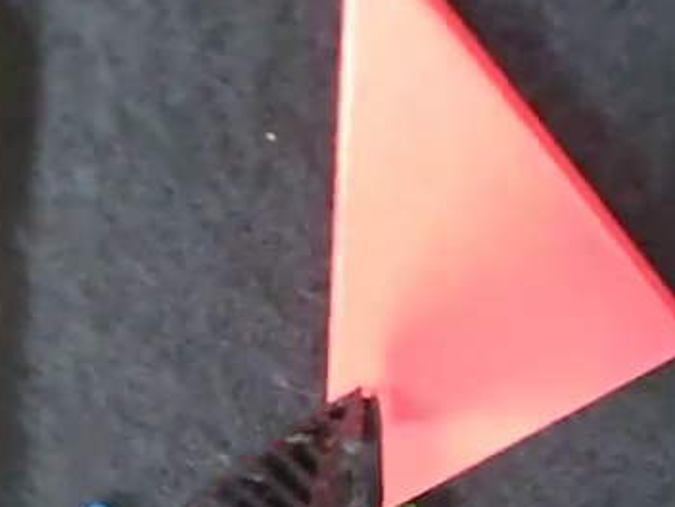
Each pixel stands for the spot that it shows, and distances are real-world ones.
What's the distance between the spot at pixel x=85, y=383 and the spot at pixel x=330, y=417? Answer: It's about 4.7 cm.
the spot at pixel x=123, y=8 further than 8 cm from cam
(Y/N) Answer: Y
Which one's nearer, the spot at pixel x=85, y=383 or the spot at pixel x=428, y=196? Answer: The spot at pixel x=428, y=196 is closest.
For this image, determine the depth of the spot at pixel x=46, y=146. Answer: Somewhere near 12.1 cm.
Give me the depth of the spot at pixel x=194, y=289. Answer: 12.9 cm.
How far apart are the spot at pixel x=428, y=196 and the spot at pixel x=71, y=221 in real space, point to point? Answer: About 5.1 cm apart.
